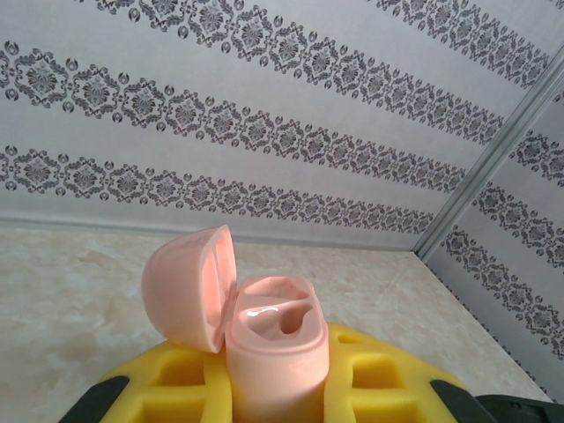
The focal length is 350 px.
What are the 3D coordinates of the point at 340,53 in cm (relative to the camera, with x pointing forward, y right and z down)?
(54.2, 10.1, -25.3)

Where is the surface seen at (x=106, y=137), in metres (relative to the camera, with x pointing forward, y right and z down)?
(0.492, -0.242, -0.110)

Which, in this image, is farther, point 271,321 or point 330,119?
point 330,119

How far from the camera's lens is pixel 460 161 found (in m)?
0.80

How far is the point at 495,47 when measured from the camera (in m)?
0.64

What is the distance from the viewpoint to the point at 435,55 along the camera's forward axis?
23.80 inches

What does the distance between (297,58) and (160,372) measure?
0.53m

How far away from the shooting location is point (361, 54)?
0.55m

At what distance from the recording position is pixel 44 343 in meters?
0.37

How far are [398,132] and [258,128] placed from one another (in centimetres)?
29.5

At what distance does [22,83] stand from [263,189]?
1.254 ft

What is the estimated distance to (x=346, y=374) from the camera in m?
0.06

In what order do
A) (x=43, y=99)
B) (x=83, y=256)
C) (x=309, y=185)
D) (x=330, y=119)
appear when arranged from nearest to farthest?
1. (x=43, y=99)
2. (x=83, y=256)
3. (x=330, y=119)
4. (x=309, y=185)

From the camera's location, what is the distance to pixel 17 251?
450 millimetres

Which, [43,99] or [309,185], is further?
[309,185]

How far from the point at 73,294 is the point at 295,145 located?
1.340 ft

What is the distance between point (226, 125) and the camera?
54.6 cm

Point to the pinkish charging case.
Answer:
[269,352]
